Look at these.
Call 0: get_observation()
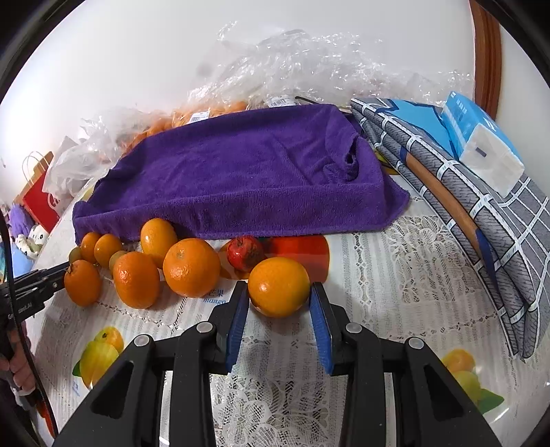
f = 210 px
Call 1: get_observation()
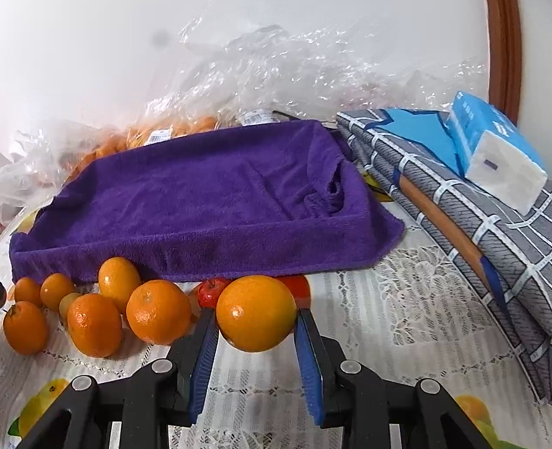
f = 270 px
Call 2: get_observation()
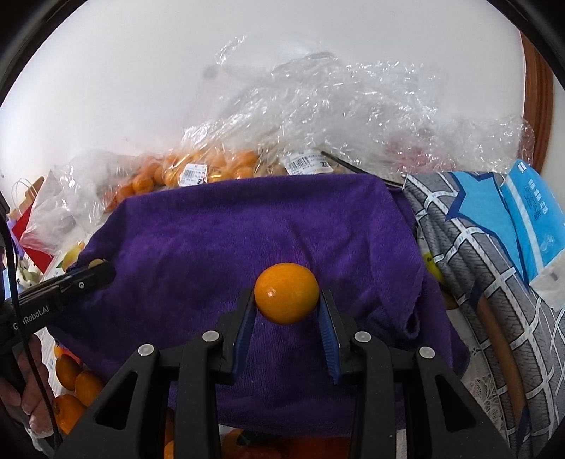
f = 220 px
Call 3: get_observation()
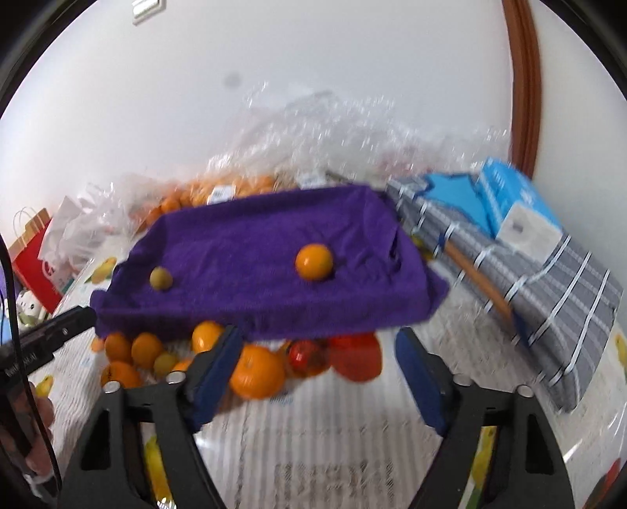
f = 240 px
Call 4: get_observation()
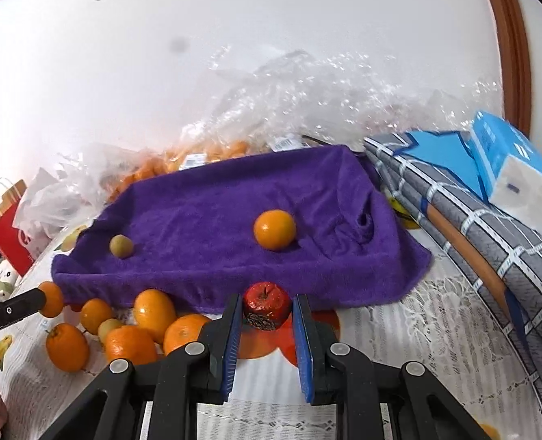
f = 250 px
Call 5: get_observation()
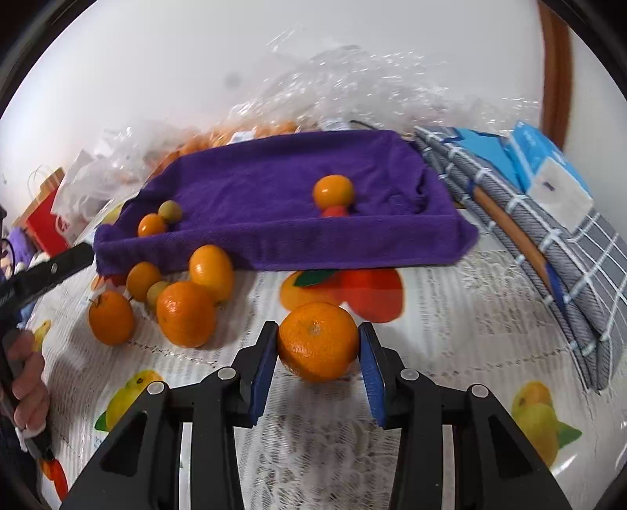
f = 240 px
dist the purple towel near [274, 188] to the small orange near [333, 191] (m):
0.088
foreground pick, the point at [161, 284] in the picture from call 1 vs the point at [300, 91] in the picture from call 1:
point at [161, 284] in the picture from call 1
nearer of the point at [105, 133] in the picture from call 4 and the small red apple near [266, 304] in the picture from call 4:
small red apple near [266, 304] in the picture from call 4
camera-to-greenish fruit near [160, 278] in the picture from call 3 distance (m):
0.226
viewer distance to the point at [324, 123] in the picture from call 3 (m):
0.378
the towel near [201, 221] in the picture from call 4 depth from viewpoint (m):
0.277
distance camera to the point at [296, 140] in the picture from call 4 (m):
0.346
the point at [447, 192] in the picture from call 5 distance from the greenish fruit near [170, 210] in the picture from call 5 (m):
0.265
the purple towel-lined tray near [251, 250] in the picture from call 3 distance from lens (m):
0.281
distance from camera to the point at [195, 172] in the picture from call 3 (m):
0.443
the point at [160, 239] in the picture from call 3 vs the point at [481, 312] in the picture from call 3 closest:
point at [481, 312] in the picture from call 3
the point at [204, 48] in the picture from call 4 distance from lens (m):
0.380
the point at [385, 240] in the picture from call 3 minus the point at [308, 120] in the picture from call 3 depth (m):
-0.150
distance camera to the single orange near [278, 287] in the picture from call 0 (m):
0.104
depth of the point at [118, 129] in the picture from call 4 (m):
0.488
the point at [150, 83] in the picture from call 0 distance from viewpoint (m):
0.349
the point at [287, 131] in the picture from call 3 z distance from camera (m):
0.389
